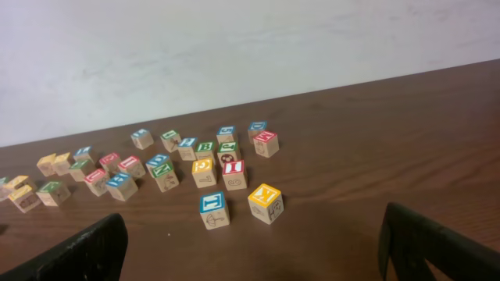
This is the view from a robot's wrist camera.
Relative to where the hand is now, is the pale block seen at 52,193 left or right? left
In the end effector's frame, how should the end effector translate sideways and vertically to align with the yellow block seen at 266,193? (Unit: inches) right: 0.9 and down: 4.5
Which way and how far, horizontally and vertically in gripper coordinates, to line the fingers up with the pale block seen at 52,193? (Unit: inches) left: 12.5 and down: 7.0
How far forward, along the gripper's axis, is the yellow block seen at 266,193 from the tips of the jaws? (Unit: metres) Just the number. 0.176
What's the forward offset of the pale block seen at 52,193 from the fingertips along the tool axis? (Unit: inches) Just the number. 10.2
